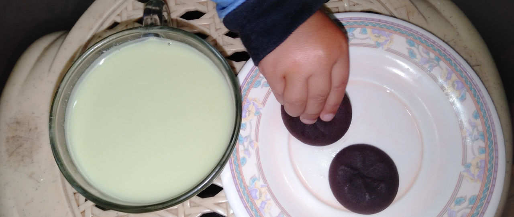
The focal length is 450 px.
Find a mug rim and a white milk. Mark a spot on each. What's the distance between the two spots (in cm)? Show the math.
Mug rim: pixel (64, 95), depth ~ 22.8 cm
White milk: pixel (149, 120), depth ~ 22.8 cm
Difference across the image ~ 4.5 cm
Depth difference = 22.8 - 22.8 = 0.0 cm
Distance = sqrt(difference across the image**2 + depth difference**2) = sqrt(4.5**2 + 0.0**2) = 4.5 cm
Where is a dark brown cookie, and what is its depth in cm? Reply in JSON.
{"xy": [320, 126], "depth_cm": 26.2}
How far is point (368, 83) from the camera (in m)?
0.27
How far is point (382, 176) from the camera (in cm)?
25.6
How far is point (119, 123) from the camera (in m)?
0.23
